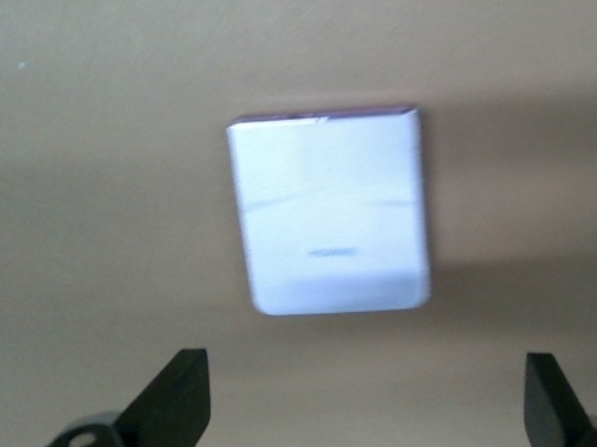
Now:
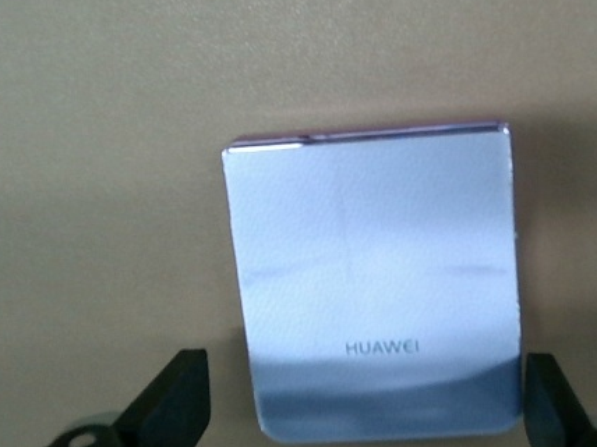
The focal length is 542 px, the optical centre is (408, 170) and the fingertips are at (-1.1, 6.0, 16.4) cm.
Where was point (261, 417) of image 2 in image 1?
[256, 297]
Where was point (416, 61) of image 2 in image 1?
[361, 63]
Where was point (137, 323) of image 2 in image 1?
[170, 240]
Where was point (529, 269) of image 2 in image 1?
[434, 202]
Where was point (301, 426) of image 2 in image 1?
[283, 303]
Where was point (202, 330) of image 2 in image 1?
[215, 243]
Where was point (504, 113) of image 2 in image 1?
[418, 99]
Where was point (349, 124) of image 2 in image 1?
[315, 106]
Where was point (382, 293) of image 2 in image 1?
[333, 218]
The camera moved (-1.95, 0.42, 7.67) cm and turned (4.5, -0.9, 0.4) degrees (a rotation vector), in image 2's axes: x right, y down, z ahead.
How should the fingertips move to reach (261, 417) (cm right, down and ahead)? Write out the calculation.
In image 1: (256, 297)
Lens distortion: small
With the camera's turn undone = (256, 297) rotated by (-4.5, 0.9, -0.4) degrees = (263, 343)
Parallax in y = 343 - 417 = -74 px
Pixels from centre = 343 - 170 = 173 px
Depth = (focal length * move down - pixels from centre * move ahead) / parallax = (542 * 0.42 - 173 * 7.67) / (-74) = (227.64 - 1326.91) / (-74) = -1099.27 / (-74) = 14.9 cm
Right of the camera = (x - centre x) * depth / focal length = (261 - 408) * 14.9 / 542 = -4.0 cm
Down from the camera = (y - centre y) * depth / focal length = (417 - 170) * 14.9 / 542 = 6.8 cm
Offset = (right, down, depth) - fingertips = (-4.0, 6.8, 14.9) - (-1.1, 6.0, 16.4) = (-2.9, 0.8, -1.5) cm
If I closed now, would that point be between the fingertips? maybe
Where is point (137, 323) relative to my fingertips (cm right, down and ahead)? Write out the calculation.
In image 1: (170, 240)
Lens distortion: small
With the camera's turn undone = (170, 240) rotated by (-4.5, 0.9, -0.4) degrees = (178, 285)
Parallax in x = 178 - 137 = 41 px
Pixels from centre = 178 - 408 = -230 px
Depth = (focal length * move right - pixels from centre * move ahead) / parallax = (542 * (-1.95) - (-230) * 7.67) / 41 = (-1056.9 - (-1764.1)) / 41 = 707.2 / 41 = 17.2 cm
Right of the camera = (x - centre x) * depth / focal length = (137 - 408) * 17.2 / 542 = -8.6 cm
Down from the camera = (y - centre y) * depth / focal length = (323 - 170) * 17.2 / 542 = 4.9 cm
Offset = (right, down, depth) - fingertips = (-8.6, 4.9, 17.2) - (-1.1, 6.0, 16.4) = (-7.5, -1.1, 0.8) cm
If I closed now, would that point be between the fingertips? no
